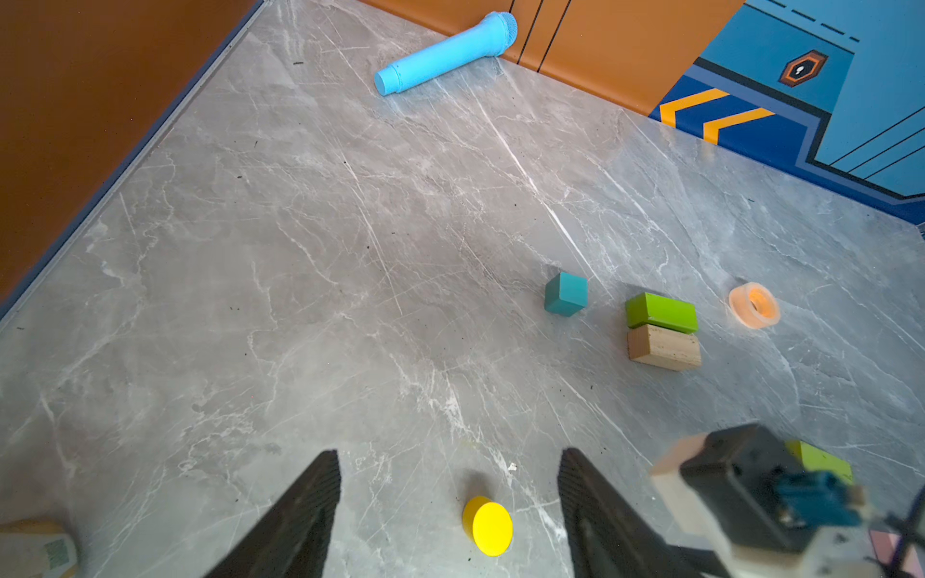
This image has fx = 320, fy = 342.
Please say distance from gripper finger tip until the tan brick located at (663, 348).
12.3 inches

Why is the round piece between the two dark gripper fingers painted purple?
The round piece between the gripper fingers is yellow, not purple.

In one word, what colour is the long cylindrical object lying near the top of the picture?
Blue

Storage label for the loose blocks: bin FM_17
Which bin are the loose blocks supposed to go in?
The loose blocks should go in bin FM_17.

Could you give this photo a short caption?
Toy blocks on a marbled surface

